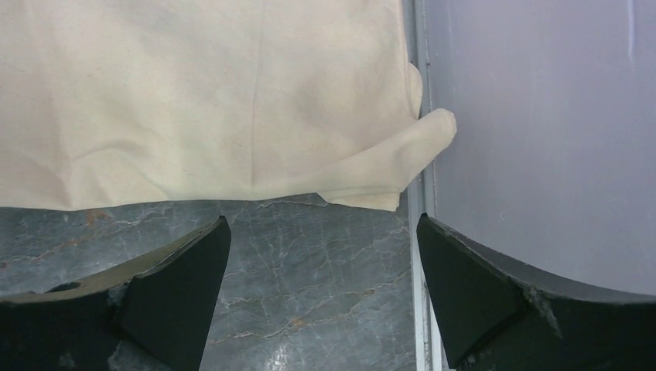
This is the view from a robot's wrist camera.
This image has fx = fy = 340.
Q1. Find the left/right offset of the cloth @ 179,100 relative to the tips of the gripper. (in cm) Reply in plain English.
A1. The lateral move that lines the hand up with the cloth @ 179,100 is 10.6 centimetres left.

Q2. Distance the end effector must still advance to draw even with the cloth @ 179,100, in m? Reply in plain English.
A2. The forward distance from the fingertips along the tool axis to the cloth @ 179,100 is 0.121 metres.

